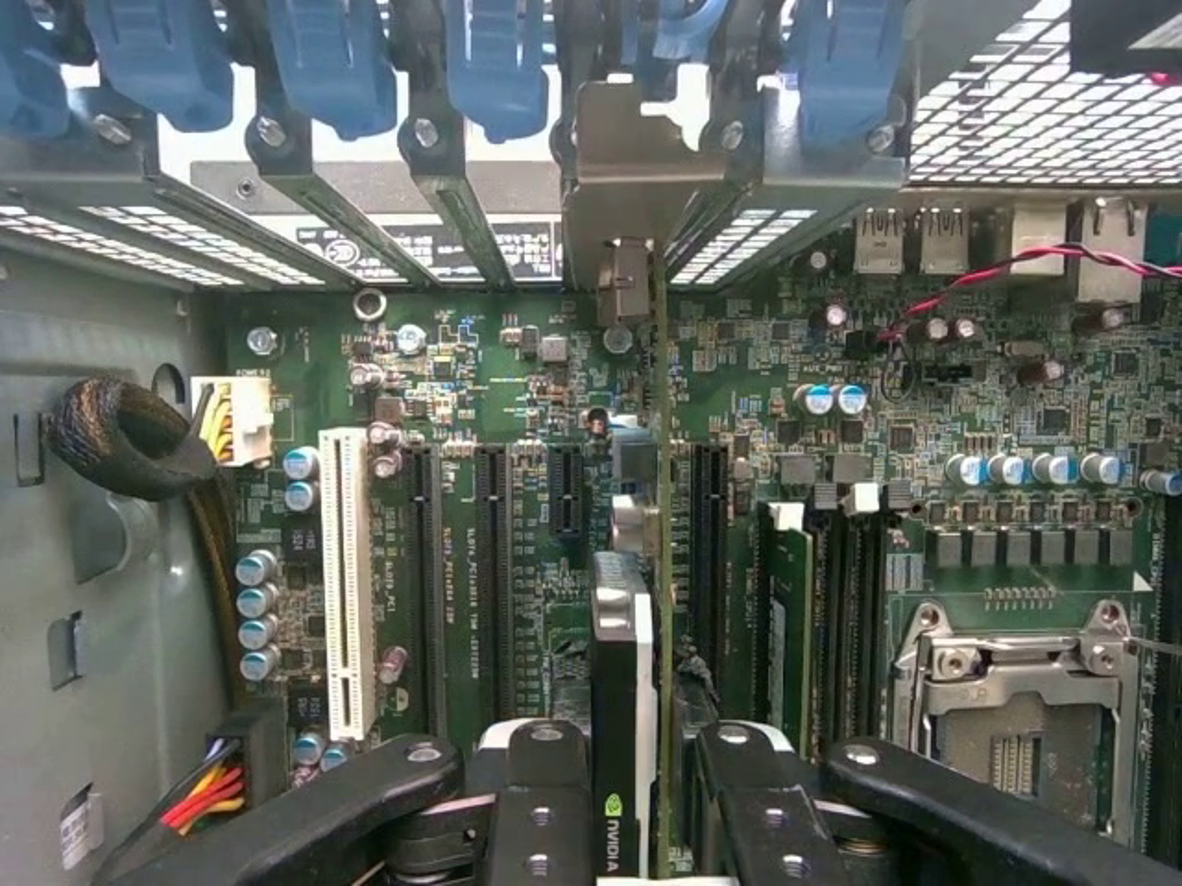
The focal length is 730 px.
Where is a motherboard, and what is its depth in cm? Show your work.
Position in the image: (913, 543)
Edge pixels: (239, 483), (1160, 550)
Apparent size = √((1160 - 239)² + (550 - 483)²) = 923 px
Actual size ≈ 27.3 cm
Distance from the camera = focal length · actual size / apparent size = 730 · 27.3 / 923 = 21.6 cm
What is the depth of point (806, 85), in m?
0.087
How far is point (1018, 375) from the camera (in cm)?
21.0
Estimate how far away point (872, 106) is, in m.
0.088
